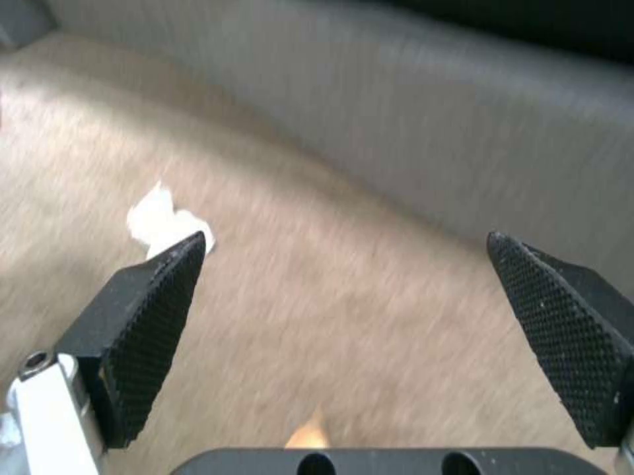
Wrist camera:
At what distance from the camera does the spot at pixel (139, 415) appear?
It's about 0.081 metres away.
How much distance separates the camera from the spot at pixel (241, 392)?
The spot at pixel (241, 392) sits about 0.300 metres away.
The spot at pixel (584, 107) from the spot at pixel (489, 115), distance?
~0.066 metres
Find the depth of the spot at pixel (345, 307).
Maybe 0.352 metres.
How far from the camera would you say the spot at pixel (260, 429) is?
Maybe 0.282 metres.
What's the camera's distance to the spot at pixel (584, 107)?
Around 0.248 metres.
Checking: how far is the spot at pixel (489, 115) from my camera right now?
Approximately 0.288 metres.
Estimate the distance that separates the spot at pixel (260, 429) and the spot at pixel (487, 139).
roughly 0.287 metres
